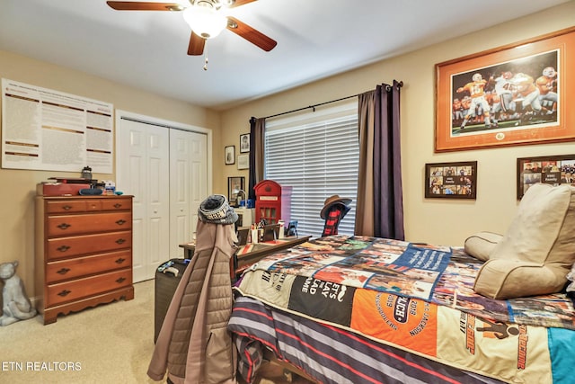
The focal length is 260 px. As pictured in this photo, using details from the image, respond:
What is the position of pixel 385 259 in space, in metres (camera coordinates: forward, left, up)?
(1.75, -0.66, -0.45)

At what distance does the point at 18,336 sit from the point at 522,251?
12.0 ft

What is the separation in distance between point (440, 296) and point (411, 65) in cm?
239

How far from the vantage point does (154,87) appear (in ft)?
11.6

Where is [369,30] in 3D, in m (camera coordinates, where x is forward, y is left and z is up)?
(2.29, -0.72, 1.42)

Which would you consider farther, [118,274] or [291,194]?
[291,194]

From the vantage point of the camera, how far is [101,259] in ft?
9.12

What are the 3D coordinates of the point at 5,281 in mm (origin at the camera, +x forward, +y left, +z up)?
(2518, 2719, -867)

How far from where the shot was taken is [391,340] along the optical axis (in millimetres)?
1090

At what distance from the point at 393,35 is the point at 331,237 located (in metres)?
1.94

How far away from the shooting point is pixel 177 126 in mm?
4047

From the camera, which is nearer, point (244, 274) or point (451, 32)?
point (244, 274)

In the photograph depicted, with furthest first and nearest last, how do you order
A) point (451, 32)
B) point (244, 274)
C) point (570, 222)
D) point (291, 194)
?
point (291, 194) → point (451, 32) → point (244, 274) → point (570, 222)

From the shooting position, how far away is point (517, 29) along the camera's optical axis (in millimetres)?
2156

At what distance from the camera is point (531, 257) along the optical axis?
119cm

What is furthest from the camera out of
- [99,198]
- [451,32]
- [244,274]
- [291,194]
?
[291,194]

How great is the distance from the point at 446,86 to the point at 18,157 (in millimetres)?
4317

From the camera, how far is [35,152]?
2.76 meters

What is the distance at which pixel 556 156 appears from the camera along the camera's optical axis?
2.01 m

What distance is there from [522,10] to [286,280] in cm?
274

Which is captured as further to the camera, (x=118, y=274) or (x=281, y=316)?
(x=118, y=274)

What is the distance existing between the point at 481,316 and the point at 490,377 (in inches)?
7.7

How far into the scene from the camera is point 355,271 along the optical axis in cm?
146
